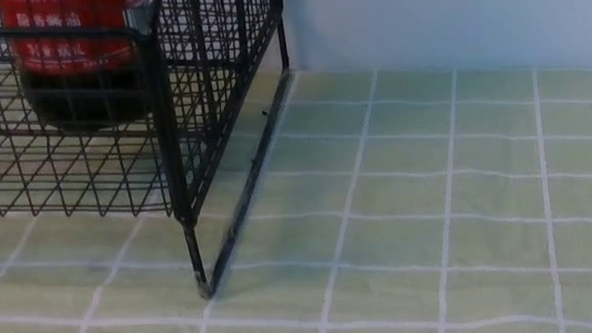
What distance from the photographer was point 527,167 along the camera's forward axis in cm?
46.7

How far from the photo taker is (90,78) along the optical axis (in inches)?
17.24

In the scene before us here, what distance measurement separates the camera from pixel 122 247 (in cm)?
43.9

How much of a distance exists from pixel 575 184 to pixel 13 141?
298 millimetres

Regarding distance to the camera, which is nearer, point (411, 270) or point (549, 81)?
point (411, 270)

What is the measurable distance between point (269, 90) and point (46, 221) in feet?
0.535

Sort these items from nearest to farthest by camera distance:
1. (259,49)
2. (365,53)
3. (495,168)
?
(495,168) < (259,49) < (365,53)

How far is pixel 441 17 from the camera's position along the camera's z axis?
0.562 metres

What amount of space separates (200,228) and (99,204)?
0.056 m

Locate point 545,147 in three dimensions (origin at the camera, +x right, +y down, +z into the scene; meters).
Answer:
(0.131, -0.011, 0.482)

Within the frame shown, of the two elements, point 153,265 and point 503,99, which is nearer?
point 153,265

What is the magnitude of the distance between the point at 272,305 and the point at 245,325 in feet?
0.051

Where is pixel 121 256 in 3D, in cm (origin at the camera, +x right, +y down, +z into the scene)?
(-7.7, 4.1, 43.3)

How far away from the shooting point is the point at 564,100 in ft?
1.723

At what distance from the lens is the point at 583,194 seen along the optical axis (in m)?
0.439

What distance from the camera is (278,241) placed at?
43.2cm

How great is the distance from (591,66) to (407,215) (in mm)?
196

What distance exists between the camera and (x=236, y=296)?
0.399 meters

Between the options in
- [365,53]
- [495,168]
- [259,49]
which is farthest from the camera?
[365,53]

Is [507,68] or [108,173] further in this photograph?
[507,68]

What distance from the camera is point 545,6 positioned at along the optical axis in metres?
0.547

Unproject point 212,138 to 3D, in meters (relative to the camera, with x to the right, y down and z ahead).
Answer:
(-0.036, -0.012, 0.425)

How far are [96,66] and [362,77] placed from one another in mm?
191
